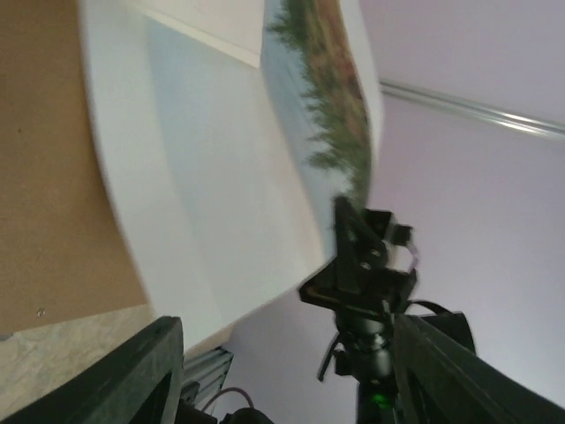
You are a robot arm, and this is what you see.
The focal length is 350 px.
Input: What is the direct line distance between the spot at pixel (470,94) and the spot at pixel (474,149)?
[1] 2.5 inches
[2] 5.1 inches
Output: [2]
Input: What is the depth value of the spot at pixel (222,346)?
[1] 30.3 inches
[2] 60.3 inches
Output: [1]
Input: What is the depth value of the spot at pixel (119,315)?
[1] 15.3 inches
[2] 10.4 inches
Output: [2]
